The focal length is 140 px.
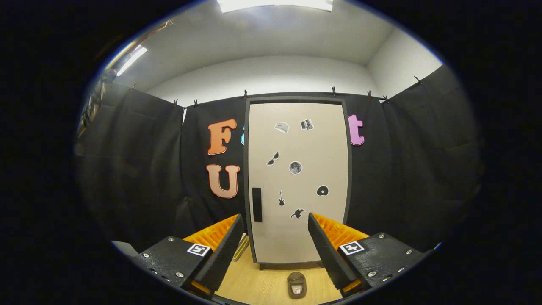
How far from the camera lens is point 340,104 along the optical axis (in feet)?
1.424

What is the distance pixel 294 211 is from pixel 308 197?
7.3cm

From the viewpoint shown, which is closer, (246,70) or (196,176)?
(196,176)

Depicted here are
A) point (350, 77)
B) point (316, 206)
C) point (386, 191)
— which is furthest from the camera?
point (350, 77)

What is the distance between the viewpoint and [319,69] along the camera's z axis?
1475 mm

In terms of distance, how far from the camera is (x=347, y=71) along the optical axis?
1425mm

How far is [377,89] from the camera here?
132.4cm

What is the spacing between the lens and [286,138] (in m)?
0.444

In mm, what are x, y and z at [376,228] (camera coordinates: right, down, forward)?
(925, 742, 841)

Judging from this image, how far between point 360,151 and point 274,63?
177.1 cm

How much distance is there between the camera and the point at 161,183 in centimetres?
80.2

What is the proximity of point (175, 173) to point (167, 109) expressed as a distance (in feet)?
2.253

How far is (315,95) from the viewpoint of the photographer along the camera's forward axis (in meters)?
1.009

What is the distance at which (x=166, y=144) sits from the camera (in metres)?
0.912

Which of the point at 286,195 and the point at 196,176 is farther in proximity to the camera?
the point at 196,176

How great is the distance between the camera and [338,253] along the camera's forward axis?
6.7 cm

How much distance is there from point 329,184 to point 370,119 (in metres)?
0.952

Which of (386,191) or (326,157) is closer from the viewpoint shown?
(326,157)

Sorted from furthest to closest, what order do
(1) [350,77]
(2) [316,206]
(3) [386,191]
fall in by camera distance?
(1) [350,77]
(3) [386,191]
(2) [316,206]

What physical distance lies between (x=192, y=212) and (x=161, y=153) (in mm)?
626

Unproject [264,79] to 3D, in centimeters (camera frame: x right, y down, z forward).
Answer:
(-13.5, -116.4, 152.0)

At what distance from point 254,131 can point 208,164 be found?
0.760 meters

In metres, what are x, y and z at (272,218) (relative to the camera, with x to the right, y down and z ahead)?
(-0.007, 0.234, 0.430)
